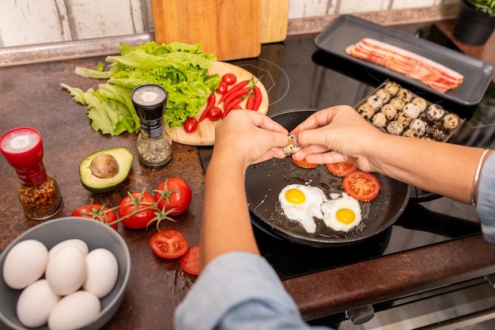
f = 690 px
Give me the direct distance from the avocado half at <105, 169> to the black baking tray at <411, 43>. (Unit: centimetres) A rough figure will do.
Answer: 70 centimetres
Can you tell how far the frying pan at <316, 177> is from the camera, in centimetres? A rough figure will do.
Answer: 109 centimetres
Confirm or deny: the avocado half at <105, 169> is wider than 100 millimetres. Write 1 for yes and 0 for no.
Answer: 0
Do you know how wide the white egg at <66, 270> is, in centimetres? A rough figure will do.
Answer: 5 centimetres
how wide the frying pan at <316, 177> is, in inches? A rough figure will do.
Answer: 9 inches
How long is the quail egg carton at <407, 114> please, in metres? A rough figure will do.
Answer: 0.17 metres
